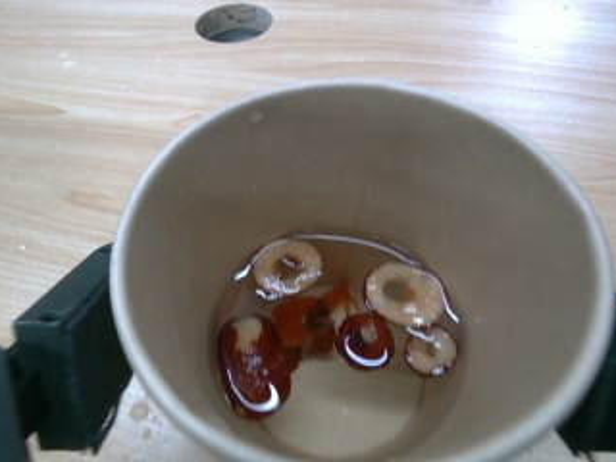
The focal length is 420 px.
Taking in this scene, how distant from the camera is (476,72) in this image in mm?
232

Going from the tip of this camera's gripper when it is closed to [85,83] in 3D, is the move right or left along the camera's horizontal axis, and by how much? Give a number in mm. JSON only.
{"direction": "left", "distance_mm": 127}

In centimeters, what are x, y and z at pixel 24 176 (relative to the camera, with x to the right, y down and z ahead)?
(-13.2, -2.6, 18.5)

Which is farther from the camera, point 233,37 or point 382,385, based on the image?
point 233,37

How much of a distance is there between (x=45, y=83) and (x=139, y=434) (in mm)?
205

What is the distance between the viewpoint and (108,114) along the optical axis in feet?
0.690

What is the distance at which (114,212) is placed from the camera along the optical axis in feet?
0.564

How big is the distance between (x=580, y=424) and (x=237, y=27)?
26.6 centimetres

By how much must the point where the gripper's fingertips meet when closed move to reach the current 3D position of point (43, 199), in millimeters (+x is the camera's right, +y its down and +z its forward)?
(-118, -21, 64)

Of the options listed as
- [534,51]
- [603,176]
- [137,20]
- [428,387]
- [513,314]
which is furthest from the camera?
[137,20]

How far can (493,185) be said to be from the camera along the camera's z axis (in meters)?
0.090

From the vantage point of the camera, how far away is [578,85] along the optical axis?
0.735 feet

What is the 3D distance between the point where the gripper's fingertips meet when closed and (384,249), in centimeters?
2.6

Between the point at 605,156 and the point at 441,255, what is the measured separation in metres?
0.133

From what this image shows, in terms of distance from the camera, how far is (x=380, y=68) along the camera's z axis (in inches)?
9.21

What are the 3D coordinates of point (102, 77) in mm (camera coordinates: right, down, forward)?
(-117, -87, 230)

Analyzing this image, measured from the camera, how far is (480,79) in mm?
227

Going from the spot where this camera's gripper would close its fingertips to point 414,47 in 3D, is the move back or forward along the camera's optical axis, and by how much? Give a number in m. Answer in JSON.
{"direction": "forward", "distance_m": 0.134}

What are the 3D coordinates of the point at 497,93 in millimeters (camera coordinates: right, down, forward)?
(96, -70, 220)

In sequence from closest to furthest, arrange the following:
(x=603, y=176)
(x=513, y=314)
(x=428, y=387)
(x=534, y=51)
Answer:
(x=513, y=314)
(x=428, y=387)
(x=603, y=176)
(x=534, y=51)

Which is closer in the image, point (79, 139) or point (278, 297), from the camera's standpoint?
point (278, 297)

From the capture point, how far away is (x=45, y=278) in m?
0.153

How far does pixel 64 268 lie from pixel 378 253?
0.119 meters

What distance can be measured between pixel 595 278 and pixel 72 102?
9.44 inches

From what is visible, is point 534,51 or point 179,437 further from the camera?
point 534,51

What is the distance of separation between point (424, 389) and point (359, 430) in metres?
0.021

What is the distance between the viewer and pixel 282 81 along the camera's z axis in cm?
22.6
